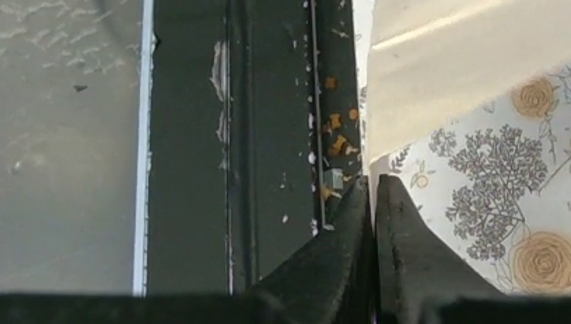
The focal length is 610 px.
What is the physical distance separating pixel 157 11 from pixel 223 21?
5.5 centimetres

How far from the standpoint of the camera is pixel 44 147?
0.478m

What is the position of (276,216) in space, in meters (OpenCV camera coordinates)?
(-0.004, 0.035, 0.410)

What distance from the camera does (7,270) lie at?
0.467 m

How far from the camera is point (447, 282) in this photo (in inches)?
3.21

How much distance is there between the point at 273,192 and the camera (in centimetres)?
41.4

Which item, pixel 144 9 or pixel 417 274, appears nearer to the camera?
pixel 417 274

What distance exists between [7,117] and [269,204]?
224mm

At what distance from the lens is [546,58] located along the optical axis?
1.218 feet

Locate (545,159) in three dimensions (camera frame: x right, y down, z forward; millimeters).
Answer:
(162, -1, 359)

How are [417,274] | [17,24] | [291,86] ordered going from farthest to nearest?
[17,24] → [291,86] → [417,274]

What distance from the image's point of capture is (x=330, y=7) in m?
0.434

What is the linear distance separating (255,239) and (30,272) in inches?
6.55

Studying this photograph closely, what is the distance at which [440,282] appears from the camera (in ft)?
0.268

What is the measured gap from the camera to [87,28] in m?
0.489

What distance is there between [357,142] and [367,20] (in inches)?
3.41

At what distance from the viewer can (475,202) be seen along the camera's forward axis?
369 millimetres

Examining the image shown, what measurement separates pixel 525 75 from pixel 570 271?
0.126 m

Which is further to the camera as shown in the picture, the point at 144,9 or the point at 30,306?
the point at 144,9

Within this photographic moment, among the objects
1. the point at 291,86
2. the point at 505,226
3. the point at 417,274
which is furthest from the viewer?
the point at 291,86

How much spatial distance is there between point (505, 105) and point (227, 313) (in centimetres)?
37.1

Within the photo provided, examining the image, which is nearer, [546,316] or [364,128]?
[546,316]

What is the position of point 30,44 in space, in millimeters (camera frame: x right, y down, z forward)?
(-197, -93, 503)
